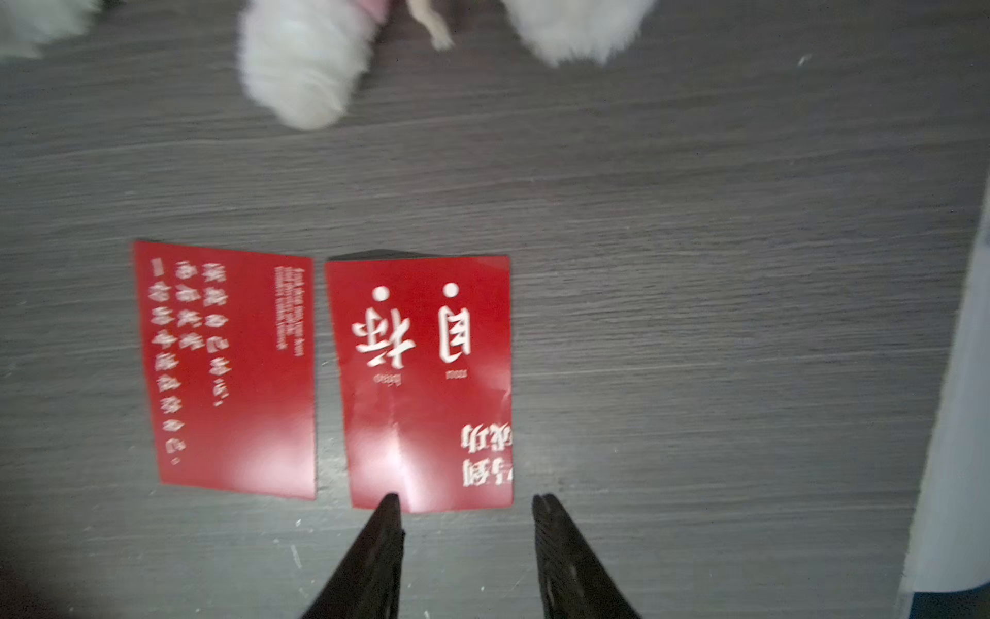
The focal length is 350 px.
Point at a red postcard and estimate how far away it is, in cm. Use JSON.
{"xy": [225, 306], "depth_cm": 18.9}
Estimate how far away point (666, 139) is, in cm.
16.3
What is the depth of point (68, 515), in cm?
22.2
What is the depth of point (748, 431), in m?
0.19
